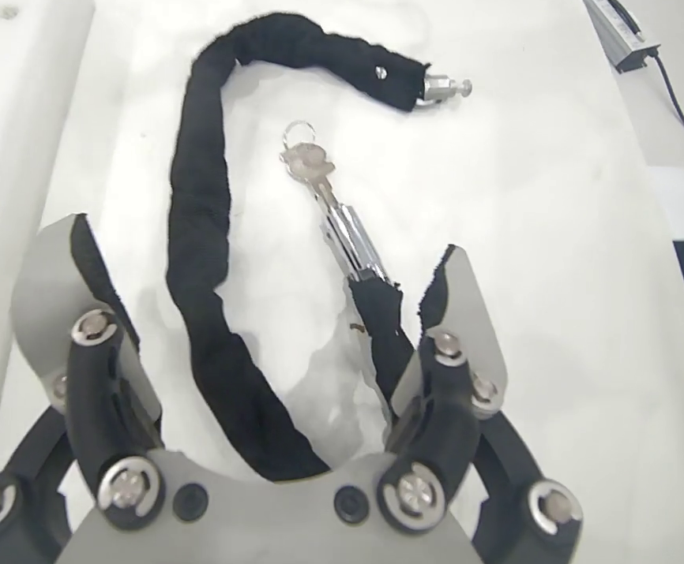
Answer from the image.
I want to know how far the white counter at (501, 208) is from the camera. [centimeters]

24.4

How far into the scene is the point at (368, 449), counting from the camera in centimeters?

19.5

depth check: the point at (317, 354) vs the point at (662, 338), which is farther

point at (662, 338)

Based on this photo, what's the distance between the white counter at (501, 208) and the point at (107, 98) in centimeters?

25.6

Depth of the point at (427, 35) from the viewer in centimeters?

26.7

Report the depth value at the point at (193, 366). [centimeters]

17.2

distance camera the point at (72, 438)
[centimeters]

6.2

